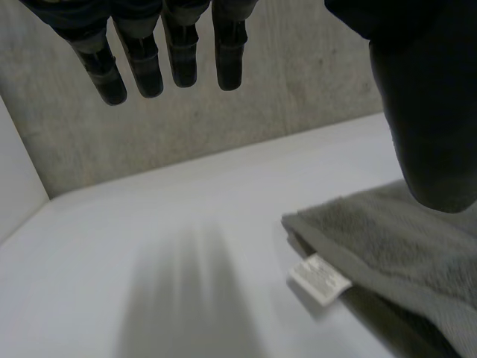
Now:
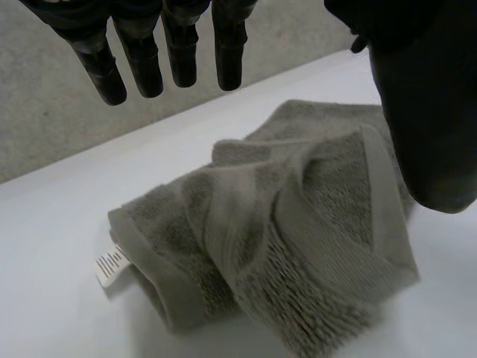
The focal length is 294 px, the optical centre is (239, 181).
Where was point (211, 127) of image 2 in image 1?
[363, 147]
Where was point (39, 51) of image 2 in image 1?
[204, 57]
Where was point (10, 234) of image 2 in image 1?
[170, 219]
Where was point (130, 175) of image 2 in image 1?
[282, 183]
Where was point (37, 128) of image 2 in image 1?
[186, 126]
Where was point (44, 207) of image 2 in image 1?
[195, 200]
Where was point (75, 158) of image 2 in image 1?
[212, 158]
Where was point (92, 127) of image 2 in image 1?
[230, 132]
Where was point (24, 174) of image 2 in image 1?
[166, 166]
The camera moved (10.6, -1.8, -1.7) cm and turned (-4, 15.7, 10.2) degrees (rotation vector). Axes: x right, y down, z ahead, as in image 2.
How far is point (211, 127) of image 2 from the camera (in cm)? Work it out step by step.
In image 1: (363, 147)
Lens distortion: small
Without the rotation = (363, 147) rotated by (4, -15.7, -10.2) degrees = (268, 116)
Disparity in x = 268 − 211 = 57 px
Pixels from centre = 268 − 239 = 29 px
Depth = (focal length × move right − pixels from centre × move ahead) ÷ disparity = (294 × 10.6 − 29 × (-1.7)) ÷ 57 = (3116.4 − (-49.3)) ÷ 57 = 3165.7 ÷ 57 = 55.5 cm
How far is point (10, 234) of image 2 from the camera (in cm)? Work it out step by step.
In image 1: (170, 219)
Lens distortion: small
Without the rotation = (170, 219) rotated by (4, -15.7, -10.2) degrees = (85, 222)
Disparity in x = 85 − 10 = 75 px
Pixels from centre = 85 − 239 = -154 px
Depth = (focal length × move right − pixels from centre × move ahead) ÷ disparity = (294 × 10.6 − (-154) × (-1.7)) ÷ 75 = (3116.4 − 261.8) ÷ 75 = 2854.6 ÷ 75 = 38.1 cm
